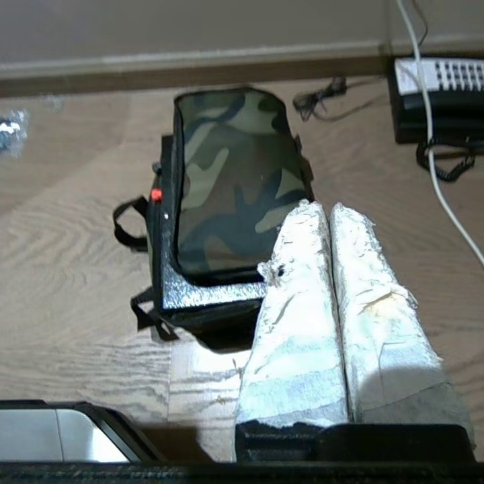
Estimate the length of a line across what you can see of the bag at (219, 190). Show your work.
Physical span ≈ 41.8 cm
Edge pixels: (158, 333), (262, 91)
Apparent span = √((262 - 158)² + (333 - 91)²) = 263 px
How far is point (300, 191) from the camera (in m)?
0.592
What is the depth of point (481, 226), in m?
0.733
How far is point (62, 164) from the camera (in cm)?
81.9
